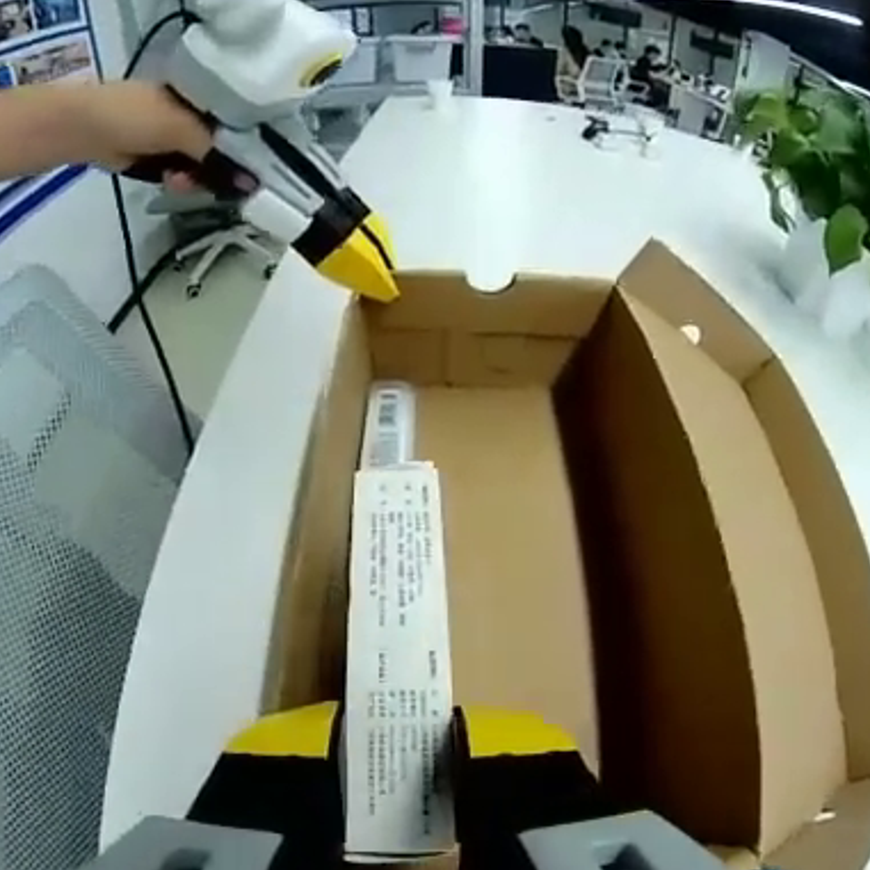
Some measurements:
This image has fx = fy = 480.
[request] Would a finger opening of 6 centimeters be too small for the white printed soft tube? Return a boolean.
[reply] False
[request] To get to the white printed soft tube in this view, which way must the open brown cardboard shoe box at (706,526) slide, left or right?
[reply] Left
